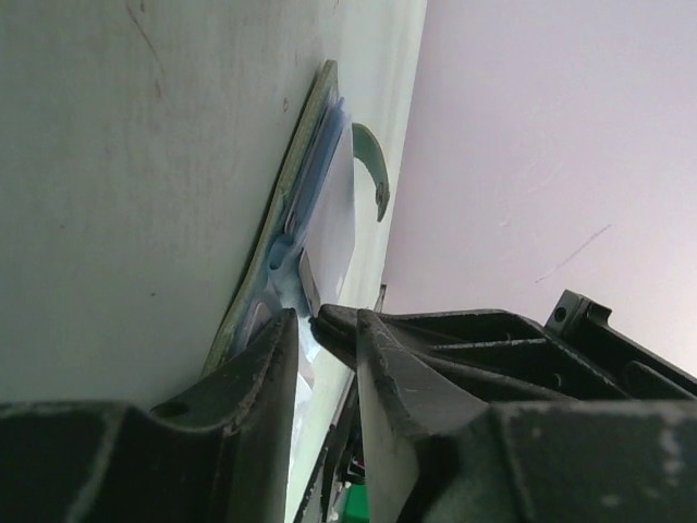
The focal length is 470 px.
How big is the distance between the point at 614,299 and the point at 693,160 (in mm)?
211

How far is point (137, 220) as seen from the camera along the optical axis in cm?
7.4

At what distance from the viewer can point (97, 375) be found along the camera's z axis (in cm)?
7.1

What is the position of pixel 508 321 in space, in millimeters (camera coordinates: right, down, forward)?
(63, 24, 188)

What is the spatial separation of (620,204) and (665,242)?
83 millimetres

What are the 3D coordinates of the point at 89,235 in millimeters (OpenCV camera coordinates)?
(-36, -4, 64)

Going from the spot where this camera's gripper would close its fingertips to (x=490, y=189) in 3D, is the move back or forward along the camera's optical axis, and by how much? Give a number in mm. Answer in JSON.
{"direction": "forward", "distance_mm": 544}

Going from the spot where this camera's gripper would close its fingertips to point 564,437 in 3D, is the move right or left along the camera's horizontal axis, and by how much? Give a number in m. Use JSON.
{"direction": "right", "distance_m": 0.023}

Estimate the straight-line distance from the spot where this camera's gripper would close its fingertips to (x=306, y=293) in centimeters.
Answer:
1.1

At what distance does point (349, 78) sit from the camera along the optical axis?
213mm

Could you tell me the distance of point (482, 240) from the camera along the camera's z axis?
2.353 ft

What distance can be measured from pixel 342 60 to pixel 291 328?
0.398 ft

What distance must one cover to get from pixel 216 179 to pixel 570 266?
699 mm

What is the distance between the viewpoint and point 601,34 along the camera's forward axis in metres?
0.61

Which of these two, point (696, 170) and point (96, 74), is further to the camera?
point (696, 170)

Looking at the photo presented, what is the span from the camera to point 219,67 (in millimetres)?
91

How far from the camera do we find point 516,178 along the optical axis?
68.1 centimetres

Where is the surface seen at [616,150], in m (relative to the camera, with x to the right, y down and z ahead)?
(0.363, -0.150, 0.645)

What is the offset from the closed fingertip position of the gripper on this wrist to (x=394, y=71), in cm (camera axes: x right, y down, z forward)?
(4.5, -17.2, 23.0)

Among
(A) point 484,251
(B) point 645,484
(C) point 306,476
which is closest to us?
(B) point 645,484

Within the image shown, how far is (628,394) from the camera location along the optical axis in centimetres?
14.4

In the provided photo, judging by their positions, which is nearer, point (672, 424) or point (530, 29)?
point (672, 424)

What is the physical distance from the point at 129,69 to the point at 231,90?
0.115 feet

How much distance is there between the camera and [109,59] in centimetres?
6.1

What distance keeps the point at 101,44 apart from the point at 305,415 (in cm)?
23.7

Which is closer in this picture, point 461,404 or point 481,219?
point 461,404

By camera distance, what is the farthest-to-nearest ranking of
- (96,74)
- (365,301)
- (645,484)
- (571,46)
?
1. (571,46)
2. (365,301)
3. (96,74)
4. (645,484)
